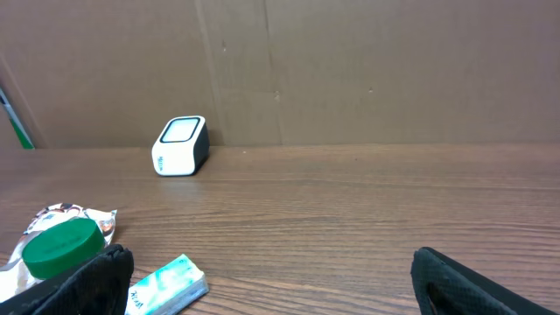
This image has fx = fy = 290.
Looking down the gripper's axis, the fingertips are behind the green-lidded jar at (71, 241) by 14.8 cm.
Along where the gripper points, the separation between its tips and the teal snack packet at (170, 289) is 13.3 cm.
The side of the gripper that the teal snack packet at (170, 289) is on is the left.
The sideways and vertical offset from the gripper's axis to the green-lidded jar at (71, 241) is 20.8 cm to the left and 12.5 cm down.
